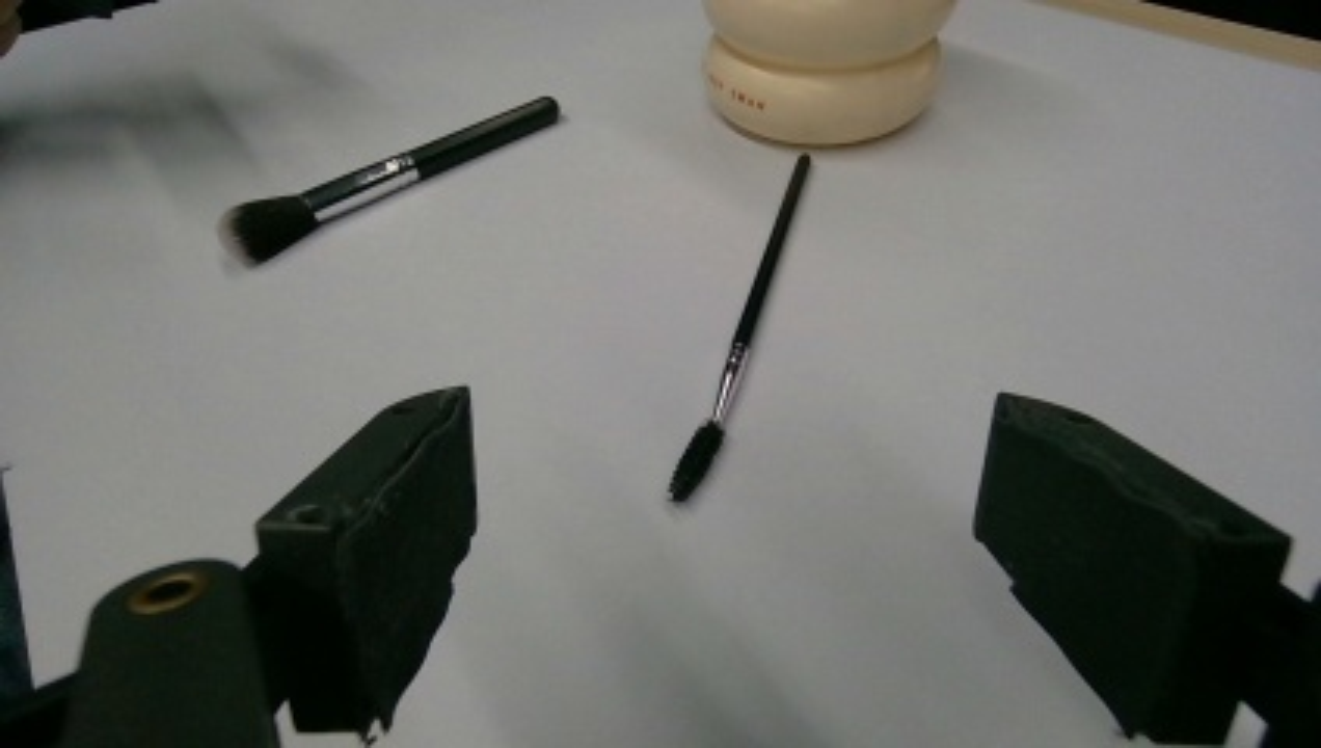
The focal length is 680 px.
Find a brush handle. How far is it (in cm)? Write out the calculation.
Position in the image: (359, 188)
Endpoints: (311, 207), (556, 109)
Span in pixels = √((556 - 311)² + (207 - 109)²) = 264 px
Real span ≈ 11.4 cm
Distance from the camera = focal length × real span / span in pixels = 680 × 11.4 / 264 = 29.4 cm
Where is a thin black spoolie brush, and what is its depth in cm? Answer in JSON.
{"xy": [699, 456], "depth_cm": 17.7}
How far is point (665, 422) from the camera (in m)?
0.190
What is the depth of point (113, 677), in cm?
5.2
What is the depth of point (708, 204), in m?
0.259
